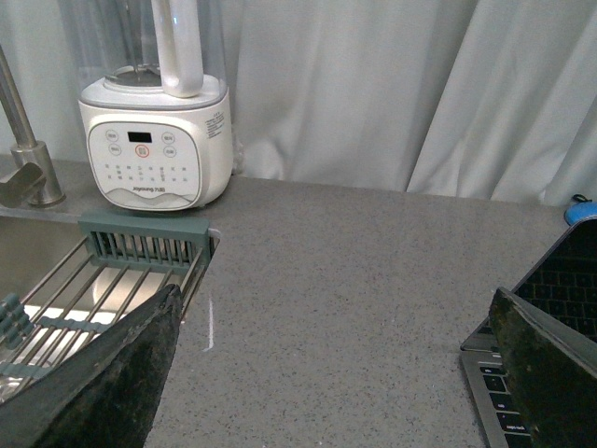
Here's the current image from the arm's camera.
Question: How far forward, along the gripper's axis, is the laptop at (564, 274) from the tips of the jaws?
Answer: ~138 mm.

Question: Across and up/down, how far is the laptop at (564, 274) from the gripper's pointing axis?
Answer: 185 mm right, then 97 mm down.

